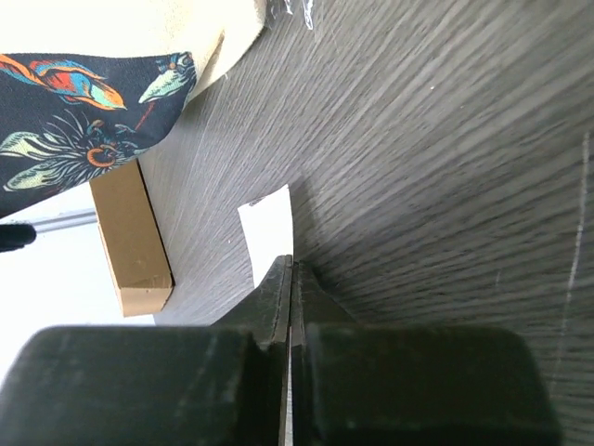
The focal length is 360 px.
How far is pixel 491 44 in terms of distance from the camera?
6.9 centimetres

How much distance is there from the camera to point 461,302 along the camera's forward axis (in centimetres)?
8.8

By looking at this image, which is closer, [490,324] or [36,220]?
[490,324]

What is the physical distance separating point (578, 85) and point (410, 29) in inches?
1.52

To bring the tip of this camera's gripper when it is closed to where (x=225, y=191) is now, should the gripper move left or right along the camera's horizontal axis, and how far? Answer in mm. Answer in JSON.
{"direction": "left", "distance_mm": 41}

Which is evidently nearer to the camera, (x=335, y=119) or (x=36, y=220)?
(x=335, y=119)

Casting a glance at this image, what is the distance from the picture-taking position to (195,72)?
0.551 ft

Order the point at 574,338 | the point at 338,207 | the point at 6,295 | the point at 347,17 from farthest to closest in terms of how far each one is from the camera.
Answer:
the point at 6,295
the point at 338,207
the point at 347,17
the point at 574,338

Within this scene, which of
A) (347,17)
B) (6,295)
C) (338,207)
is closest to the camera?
(347,17)

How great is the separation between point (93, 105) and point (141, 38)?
0.161 feet

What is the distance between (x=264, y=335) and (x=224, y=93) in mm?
148

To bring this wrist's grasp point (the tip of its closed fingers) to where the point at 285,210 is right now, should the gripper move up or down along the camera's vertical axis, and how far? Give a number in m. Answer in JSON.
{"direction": "up", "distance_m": 0.023}

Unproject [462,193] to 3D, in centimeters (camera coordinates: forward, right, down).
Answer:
(8.1, 3.7, -0.6)

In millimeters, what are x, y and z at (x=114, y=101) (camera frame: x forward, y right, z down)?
(172, -88, -58)

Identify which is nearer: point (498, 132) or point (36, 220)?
point (498, 132)

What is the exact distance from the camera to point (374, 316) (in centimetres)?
11.9

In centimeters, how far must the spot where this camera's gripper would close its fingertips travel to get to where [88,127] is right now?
12.6

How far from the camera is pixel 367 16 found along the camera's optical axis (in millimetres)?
94

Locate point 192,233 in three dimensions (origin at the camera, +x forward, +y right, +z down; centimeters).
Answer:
(31.3, -9.1, 1.0)

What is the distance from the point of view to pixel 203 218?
273mm

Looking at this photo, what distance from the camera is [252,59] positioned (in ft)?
0.50

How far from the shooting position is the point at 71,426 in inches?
1.15

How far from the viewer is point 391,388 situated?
31 millimetres

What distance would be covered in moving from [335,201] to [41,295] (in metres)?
0.89

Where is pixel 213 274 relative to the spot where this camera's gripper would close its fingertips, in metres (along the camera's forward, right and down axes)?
(0.132, -0.063, 0.022)

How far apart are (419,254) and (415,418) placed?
0.230ft

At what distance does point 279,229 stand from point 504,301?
9.6 centimetres
